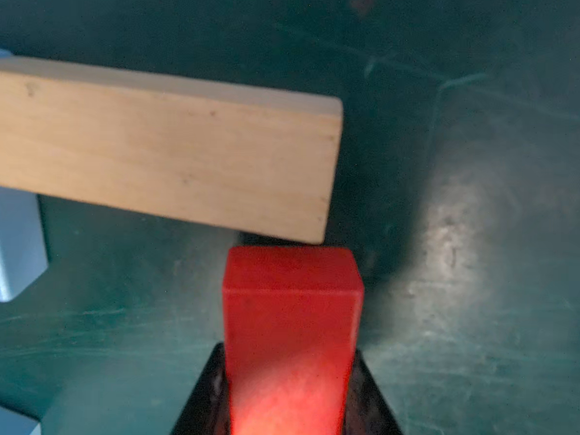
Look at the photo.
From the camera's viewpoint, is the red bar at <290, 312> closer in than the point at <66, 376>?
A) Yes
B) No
A
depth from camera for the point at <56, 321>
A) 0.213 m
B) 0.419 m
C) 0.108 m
C
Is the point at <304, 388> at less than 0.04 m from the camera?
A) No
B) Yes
A
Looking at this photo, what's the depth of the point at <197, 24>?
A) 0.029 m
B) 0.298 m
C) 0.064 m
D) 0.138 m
C
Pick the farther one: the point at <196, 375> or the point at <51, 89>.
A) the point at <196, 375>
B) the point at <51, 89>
A
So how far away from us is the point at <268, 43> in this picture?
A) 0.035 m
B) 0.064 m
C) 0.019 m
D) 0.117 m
B
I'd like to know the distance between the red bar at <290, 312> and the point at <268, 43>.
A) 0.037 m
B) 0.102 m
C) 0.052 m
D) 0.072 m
C
